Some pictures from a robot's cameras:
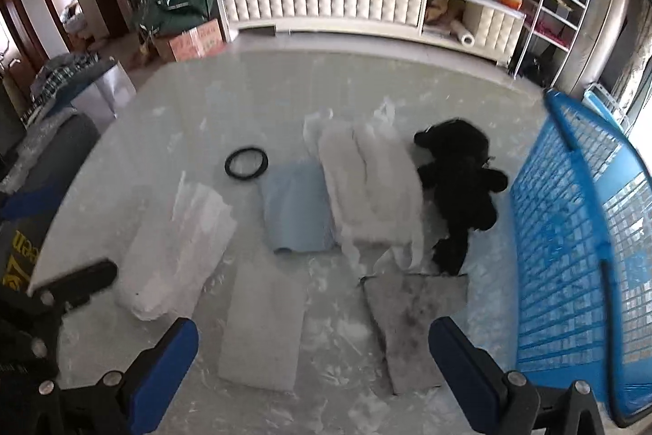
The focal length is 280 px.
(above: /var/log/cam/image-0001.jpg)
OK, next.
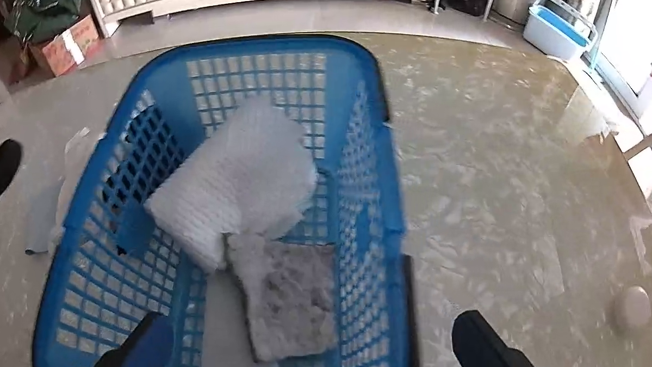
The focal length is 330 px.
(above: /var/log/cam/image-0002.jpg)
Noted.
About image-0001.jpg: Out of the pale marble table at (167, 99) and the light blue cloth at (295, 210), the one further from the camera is the pale marble table.
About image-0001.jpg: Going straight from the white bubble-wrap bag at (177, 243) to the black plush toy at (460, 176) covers 24.6 centimeters.
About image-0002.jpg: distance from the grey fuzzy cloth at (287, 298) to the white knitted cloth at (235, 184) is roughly 9.6 centimeters
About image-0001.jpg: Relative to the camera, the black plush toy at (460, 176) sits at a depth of 21.9 centimeters.
